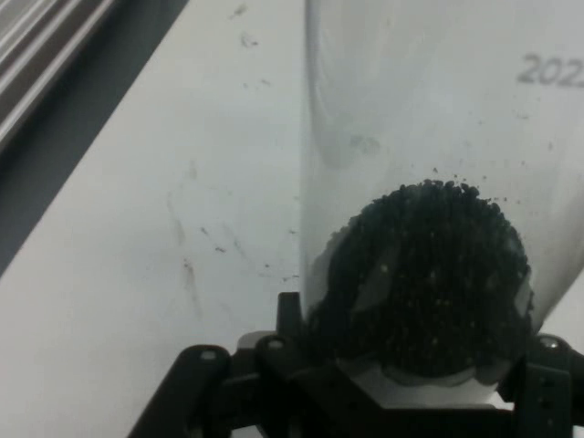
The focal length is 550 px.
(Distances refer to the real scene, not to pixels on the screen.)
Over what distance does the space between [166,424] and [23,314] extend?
0.200m

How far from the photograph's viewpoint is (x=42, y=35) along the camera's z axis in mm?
487

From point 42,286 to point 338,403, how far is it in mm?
222

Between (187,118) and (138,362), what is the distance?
0.534 feet

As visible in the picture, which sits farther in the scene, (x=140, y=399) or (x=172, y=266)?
(x=172, y=266)

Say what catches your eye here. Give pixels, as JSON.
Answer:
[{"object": "black grains", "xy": [424, 273]}, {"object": "tube", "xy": [438, 138]}]

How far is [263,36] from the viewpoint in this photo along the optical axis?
40.2 centimetres

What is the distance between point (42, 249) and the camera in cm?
29.3

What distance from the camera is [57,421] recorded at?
0.240 meters

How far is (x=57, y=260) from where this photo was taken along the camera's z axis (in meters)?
0.289

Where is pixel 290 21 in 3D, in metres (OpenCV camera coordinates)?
(-0.001, -0.147, 0.412)

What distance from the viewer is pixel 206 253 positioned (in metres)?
0.292

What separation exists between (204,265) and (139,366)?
5.9 cm

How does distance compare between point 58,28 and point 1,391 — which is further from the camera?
point 58,28

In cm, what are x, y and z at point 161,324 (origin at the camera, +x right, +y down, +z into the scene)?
(-6.3, 5.1, 26.7)

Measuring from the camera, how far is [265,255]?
0.953ft

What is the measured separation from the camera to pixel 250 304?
0.896 ft

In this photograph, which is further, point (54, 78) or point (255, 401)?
point (54, 78)
